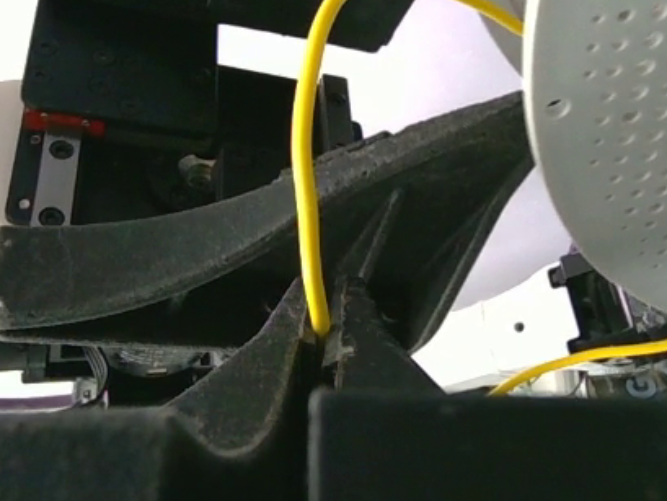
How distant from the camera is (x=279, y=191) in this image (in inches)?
5.77

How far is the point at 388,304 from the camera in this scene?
0.588ft

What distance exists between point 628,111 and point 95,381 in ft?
0.800

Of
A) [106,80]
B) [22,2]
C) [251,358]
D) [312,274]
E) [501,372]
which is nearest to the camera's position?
[251,358]

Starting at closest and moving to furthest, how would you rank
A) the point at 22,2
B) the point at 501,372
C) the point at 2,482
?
1. the point at 2,482
2. the point at 501,372
3. the point at 22,2

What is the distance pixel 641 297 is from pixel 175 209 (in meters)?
0.121

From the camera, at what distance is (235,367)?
9.5cm

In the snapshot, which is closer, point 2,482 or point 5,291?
point 2,482

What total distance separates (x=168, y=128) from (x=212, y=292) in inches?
2.07

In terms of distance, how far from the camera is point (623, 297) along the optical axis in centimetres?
41.6

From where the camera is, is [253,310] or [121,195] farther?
[121,195]

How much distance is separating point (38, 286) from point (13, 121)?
0.070m

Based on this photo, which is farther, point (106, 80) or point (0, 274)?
point (106, 80)

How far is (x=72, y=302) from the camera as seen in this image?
14.6 centimetres

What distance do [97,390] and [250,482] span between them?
26.7cm

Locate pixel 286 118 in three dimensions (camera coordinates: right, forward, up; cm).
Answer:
(-1.5, 22.0, 4.1)

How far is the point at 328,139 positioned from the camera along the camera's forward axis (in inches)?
8.60

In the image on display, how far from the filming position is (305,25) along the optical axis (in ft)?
0.669

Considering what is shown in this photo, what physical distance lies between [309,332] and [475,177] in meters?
0.052

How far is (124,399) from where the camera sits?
0.957ft

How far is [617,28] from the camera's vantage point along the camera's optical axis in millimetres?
91

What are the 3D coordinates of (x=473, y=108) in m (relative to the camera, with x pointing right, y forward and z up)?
(0.026, 0.131, 0.027)

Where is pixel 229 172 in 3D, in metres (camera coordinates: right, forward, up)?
(-0.028, 0.192, 0.021)
